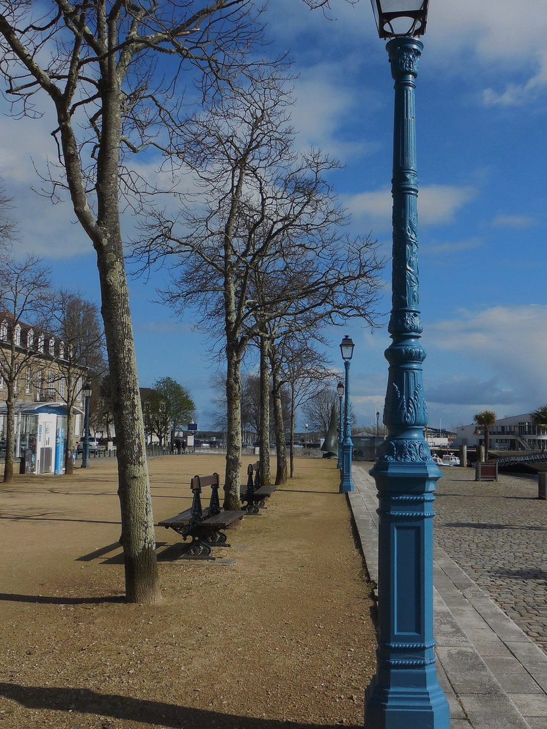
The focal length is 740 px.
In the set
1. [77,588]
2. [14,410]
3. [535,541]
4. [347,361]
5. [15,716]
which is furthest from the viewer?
[14,410]

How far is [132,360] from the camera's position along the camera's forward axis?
25.5 ft

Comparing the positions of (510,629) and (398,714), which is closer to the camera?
(398,714)

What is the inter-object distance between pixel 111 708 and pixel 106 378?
53652 millimetres

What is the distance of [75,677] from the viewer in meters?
5.51

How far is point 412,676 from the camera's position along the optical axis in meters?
3.98

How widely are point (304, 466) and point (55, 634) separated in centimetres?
3988

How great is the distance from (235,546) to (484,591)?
4238 millimetres

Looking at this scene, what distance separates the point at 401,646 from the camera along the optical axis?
4013 mm

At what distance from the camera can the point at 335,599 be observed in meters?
8.19

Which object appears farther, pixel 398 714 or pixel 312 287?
pixel 312 287

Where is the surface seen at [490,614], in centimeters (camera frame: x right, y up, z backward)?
(222, -256, -752)

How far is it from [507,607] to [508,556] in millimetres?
4337

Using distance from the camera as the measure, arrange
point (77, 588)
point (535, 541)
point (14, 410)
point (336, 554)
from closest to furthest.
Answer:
1. point (77, 588)
2. point (336, 554)
3. point (535, 541)
4. point (14, 410)

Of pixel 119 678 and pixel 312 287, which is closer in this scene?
pixel 119 678

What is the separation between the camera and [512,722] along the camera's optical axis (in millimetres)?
4299

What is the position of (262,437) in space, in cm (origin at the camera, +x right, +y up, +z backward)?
(-29, -213, -2169)

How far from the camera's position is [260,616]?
732cm

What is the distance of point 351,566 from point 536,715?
5809mm

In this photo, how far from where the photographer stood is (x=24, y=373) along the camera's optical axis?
1857 inches

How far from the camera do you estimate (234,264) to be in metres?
16.7

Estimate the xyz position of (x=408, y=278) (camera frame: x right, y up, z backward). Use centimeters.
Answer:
(80, 51, -427)

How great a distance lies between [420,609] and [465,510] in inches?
722
